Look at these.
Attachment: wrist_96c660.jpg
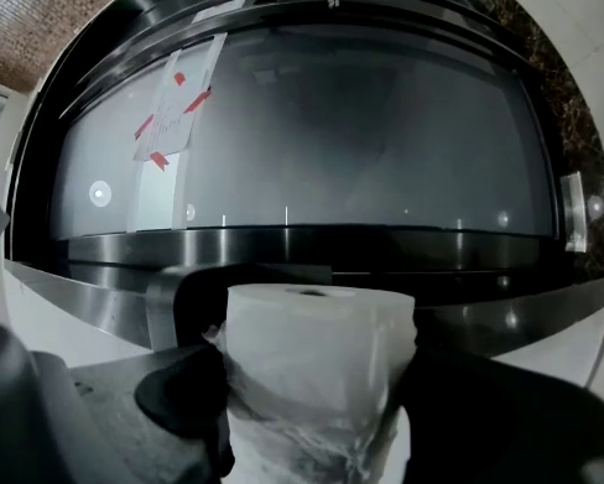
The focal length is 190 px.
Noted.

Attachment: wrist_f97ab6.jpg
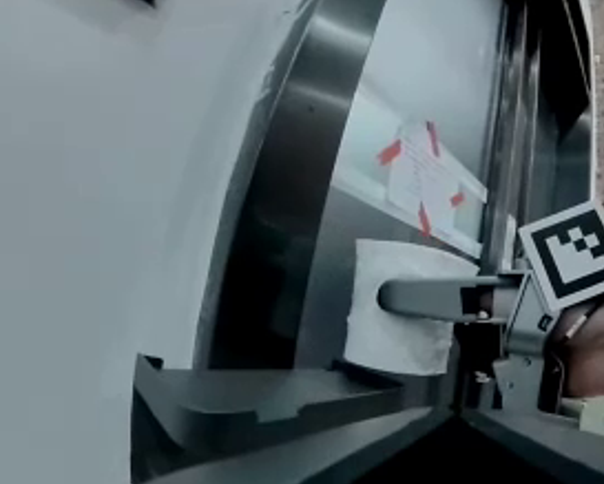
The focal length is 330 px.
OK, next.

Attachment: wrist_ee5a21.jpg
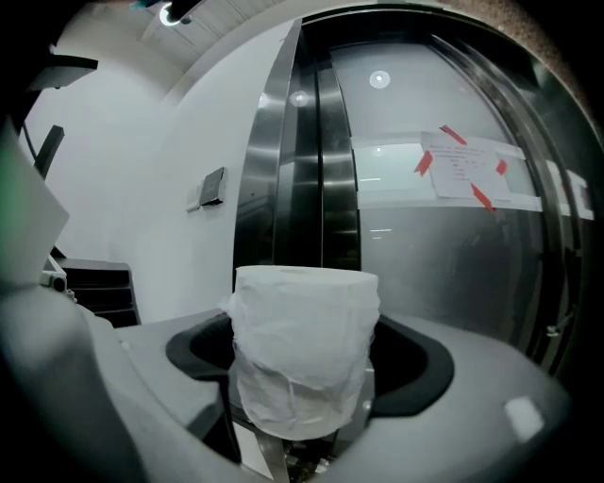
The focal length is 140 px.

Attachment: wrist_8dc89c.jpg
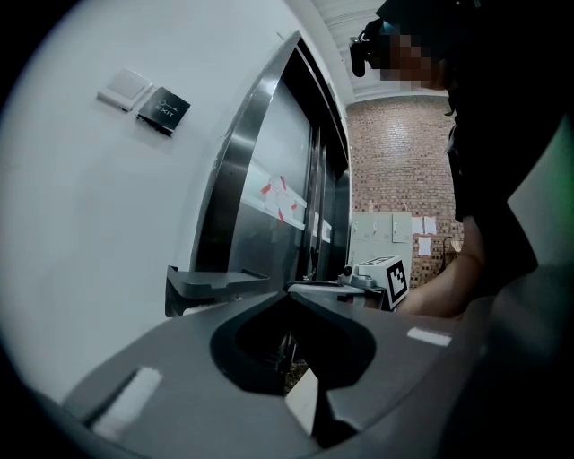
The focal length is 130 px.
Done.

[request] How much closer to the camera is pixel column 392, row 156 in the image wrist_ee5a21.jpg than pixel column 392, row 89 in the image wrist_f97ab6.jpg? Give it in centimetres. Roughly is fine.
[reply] 37 centimeters
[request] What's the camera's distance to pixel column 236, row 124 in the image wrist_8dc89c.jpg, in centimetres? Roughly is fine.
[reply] 28 centimeters
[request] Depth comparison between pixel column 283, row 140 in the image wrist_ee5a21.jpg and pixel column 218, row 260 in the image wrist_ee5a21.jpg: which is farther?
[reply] pixel column 218, row 260 in the image wrist_ee5a21.jpg
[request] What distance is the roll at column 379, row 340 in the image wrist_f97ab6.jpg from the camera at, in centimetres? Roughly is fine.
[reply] 26 centimeters
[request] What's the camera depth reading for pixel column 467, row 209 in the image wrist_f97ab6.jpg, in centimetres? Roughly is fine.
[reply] 94 centimeters
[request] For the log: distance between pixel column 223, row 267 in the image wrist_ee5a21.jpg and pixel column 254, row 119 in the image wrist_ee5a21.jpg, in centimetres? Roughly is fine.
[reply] 32 centimeters
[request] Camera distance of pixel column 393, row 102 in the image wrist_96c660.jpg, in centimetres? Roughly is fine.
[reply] 36 centimeters
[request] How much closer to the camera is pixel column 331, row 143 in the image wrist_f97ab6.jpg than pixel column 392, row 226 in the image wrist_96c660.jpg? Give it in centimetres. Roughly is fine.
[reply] 5 centimeters
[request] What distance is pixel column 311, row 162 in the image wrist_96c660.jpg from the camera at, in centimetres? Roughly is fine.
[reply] 39 centimeters
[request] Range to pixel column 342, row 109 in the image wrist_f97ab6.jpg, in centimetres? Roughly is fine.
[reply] 31 centimeters
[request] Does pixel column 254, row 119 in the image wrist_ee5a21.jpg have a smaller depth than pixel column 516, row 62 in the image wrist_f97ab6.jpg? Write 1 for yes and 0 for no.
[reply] 1
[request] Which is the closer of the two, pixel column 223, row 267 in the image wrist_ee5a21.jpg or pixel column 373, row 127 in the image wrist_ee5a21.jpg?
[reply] pixel column 223, row 267 in the image wrist_ee5a21.jpg
